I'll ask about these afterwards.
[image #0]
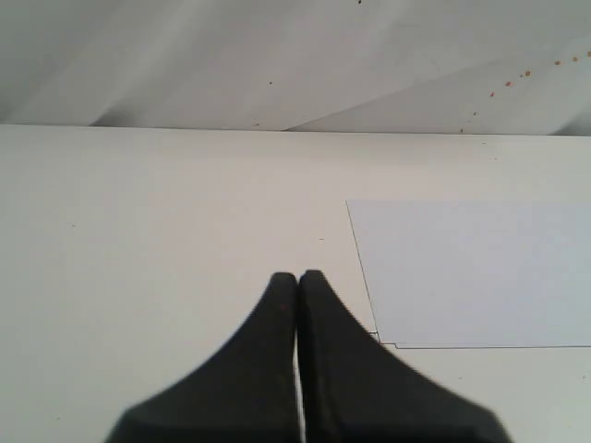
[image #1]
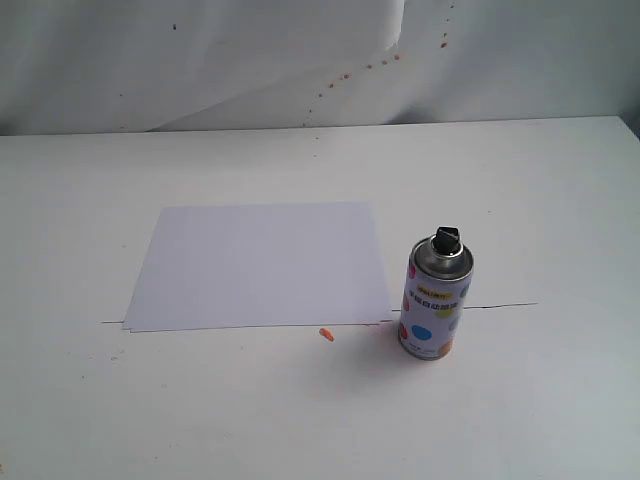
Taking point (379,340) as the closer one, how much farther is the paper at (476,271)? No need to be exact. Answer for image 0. 75 millimetres
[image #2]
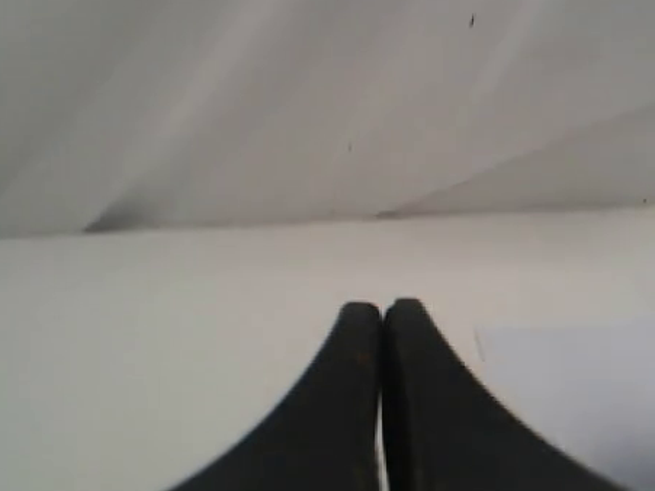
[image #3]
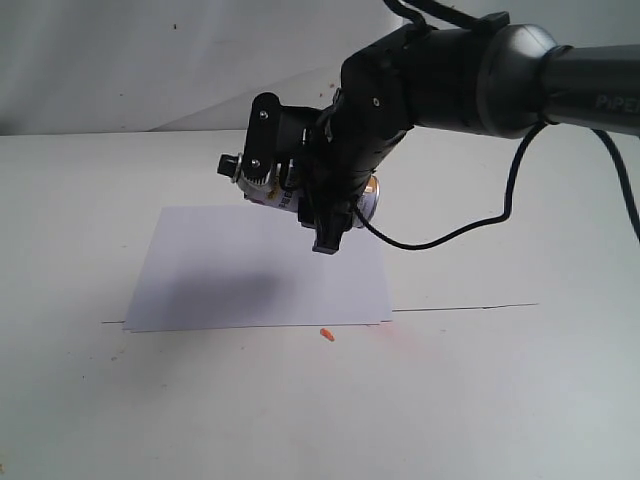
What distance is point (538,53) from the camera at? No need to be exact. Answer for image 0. 671 millimetres
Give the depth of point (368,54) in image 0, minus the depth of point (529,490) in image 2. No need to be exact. 596 millimetres
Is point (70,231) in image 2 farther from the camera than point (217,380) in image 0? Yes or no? Yes
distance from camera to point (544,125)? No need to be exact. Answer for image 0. 745 millimetres
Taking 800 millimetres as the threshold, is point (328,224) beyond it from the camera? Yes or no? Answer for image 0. No
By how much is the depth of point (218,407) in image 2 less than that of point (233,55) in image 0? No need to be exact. 161 millimetres
